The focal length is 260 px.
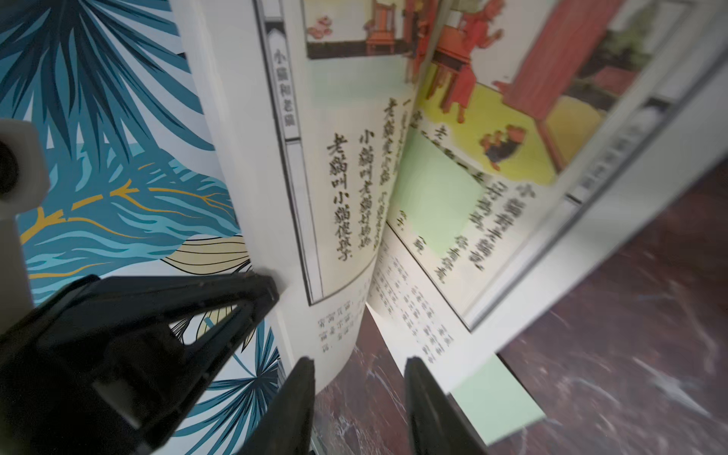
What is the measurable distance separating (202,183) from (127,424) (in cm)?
43.0

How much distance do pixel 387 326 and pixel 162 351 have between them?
0.165 m

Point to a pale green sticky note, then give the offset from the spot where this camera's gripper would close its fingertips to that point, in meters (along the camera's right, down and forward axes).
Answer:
[433, 197], offset (0.051, -0.067, 0.078)

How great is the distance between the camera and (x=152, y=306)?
0.107 m

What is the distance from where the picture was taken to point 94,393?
0.315 feet

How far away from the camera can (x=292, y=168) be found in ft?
0.369

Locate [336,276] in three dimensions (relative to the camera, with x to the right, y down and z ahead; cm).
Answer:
(-1.3, 3.0, 15.5)

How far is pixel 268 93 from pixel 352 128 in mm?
39

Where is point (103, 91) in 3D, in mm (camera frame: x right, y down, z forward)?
(-372, -179, 373)

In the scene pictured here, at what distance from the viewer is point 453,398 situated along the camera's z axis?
17.5cm

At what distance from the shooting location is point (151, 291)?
11.6 centimetres

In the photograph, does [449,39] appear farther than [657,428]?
Yes

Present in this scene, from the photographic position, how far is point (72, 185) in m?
0.374

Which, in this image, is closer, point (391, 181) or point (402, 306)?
point (391, 181)

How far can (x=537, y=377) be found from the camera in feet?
0.421

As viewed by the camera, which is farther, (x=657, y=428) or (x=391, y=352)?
(x=391, y=352)

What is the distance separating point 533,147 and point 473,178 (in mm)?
33

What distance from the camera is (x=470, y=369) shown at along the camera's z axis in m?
0.161
